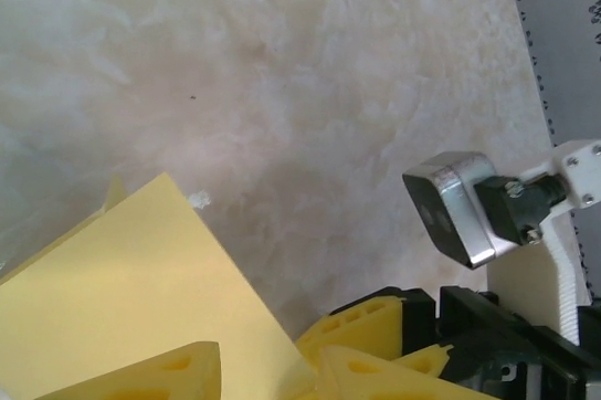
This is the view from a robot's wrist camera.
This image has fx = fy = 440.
> how much left or right till im lined up with the paper at pixel x=143, y=284
Estimate: 1.6 inches to the left.
> Robot, how far forward along the gripper's pointing direction is the paper at pixel x=143, y=284 from your fingertips?
About 1.7 inches, forward only.
